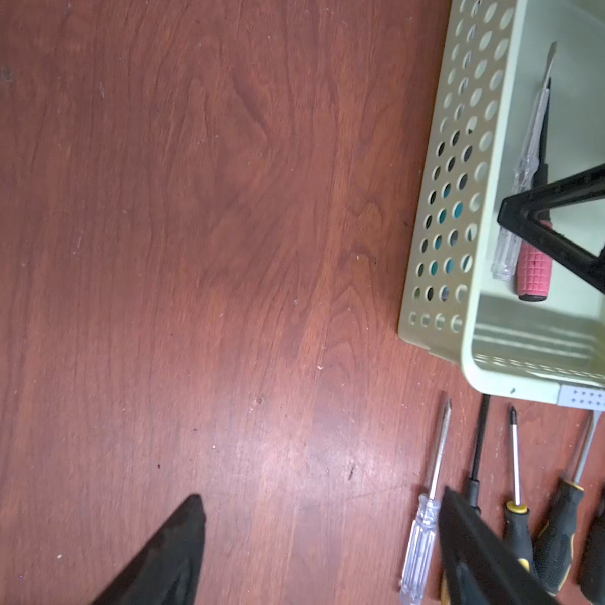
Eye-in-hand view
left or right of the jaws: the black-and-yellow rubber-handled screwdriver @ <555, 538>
right
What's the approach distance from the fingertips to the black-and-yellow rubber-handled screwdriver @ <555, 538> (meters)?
0.102
